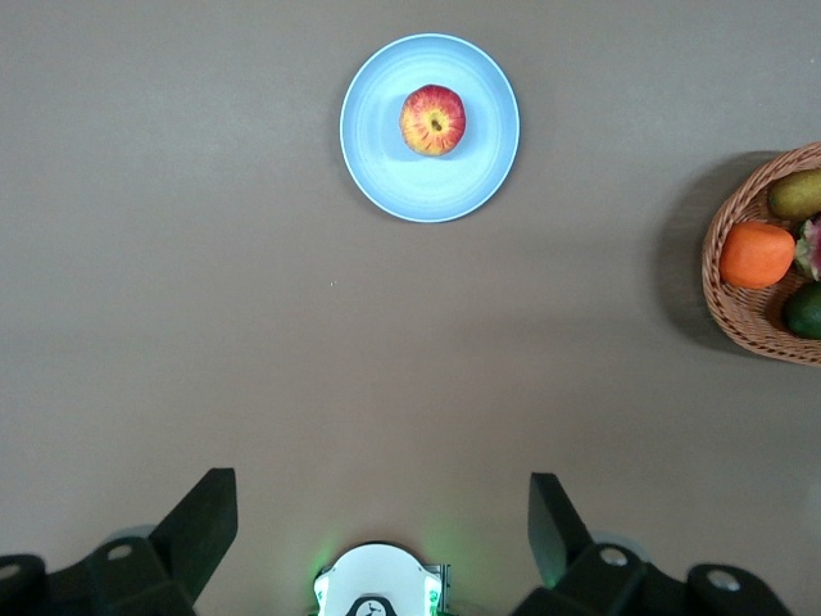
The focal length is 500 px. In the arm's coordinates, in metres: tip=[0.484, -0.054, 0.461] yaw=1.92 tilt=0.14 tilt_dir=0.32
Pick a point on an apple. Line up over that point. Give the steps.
Apple: pixel (431, 118)
Going straight down, the gripper lands at: (407, 277)
Offset right in the image ≈ 0.032 m
Offset up in the image ≈ 0.175 m
Image right, in the arm's axes = (cos(yaw), sin(yaw)) = (cos(1.92), sin(1.92)) = (-0.342, 0.940)
Image up, in the arm's axes = (-sin(yaw), cos(yaw)) = (-0.940, -0.342)
Move = offset right · image right + offset up · image up = 0.032 · (-0.342, 0.940) + 0.175 · (-0.940, -0.342) = (-0.175, -0.030) m
New position = tip + move = (0.484, -0.054) + (-0.175, -0.030) = (0.309, -0.084) m
Distance to move = √((-0.175)² + (-0.030)²) = 0.178 m
Lined up to begin with (within 0.02 m)? 0.178 ≥ 0.02, so no
